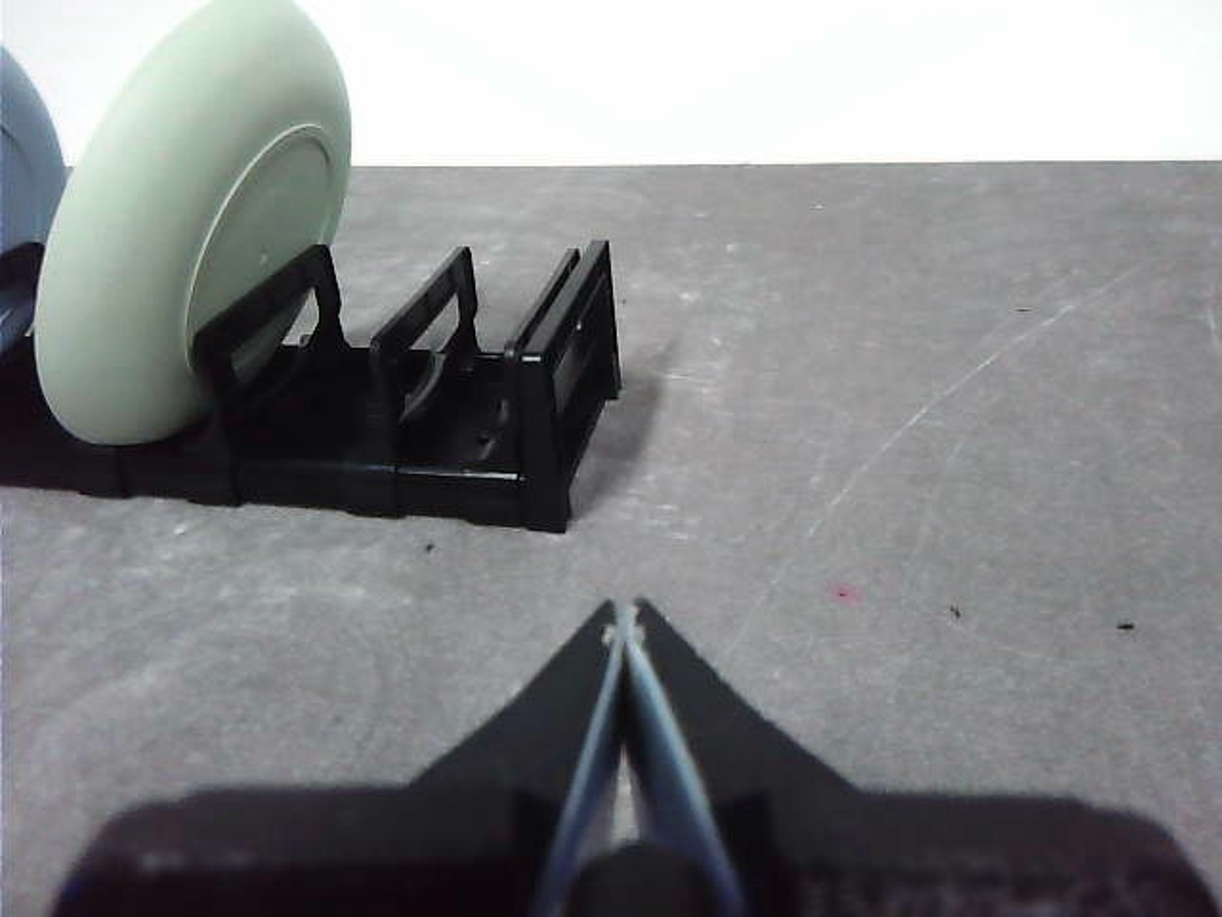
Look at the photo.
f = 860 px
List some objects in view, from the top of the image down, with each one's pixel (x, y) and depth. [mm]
light green plate: [224, 157], 299 mm
blue plate: [33, 174], 433 mm
black dish rack: [421, 419], 385 mm

